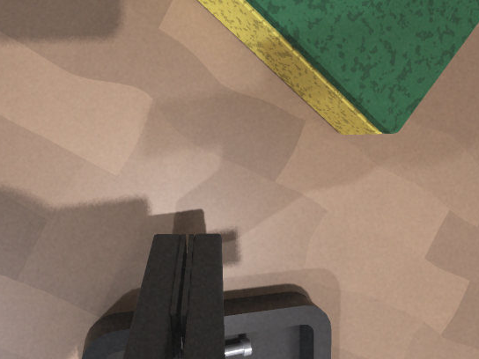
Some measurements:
lateral gap from the jaws to the bolt (inches; count left as positive):
-0.6
jaw tips to the sponge forward along the gripper's pointing direction (inches):
0.7
Cam-frame gripper up/down to face the sponge:
up
forward distance from the fingertips along the approach axis to point column 271, row 156 (inches):
1.2
the sponge left/right of gripper:
right
